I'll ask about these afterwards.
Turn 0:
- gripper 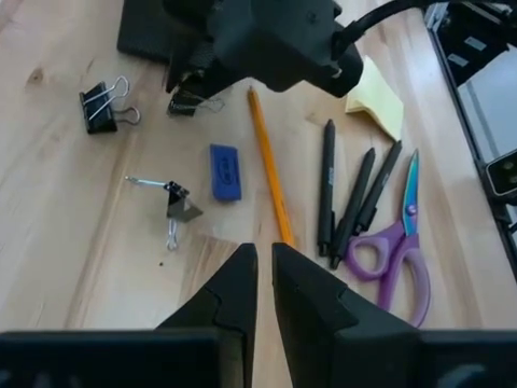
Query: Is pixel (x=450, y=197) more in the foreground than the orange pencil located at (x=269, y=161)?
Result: no
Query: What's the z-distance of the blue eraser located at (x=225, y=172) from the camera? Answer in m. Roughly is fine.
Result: 0.26 m
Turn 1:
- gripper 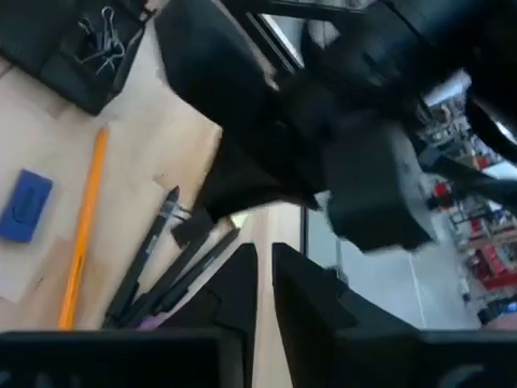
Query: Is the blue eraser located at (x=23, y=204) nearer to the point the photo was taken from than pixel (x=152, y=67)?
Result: yes
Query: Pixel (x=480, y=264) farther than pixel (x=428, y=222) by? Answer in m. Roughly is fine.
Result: 4.18 m
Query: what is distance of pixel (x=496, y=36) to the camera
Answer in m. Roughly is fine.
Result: 0.14 m
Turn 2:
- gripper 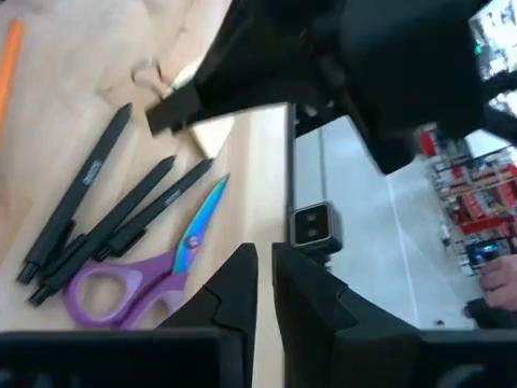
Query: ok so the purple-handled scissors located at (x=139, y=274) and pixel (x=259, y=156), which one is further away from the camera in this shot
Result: pixel (x=259, y=156)
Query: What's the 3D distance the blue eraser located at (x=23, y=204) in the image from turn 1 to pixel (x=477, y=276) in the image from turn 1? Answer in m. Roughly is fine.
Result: 5.06 m
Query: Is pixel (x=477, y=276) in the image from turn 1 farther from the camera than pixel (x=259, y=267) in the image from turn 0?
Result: yes
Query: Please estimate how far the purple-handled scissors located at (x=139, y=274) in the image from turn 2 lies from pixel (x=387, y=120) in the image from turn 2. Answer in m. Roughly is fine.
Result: 0.16 m
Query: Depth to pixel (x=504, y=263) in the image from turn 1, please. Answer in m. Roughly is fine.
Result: 4.22 m
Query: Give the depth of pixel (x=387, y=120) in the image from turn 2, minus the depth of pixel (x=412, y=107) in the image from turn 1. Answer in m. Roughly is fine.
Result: -0.04 m
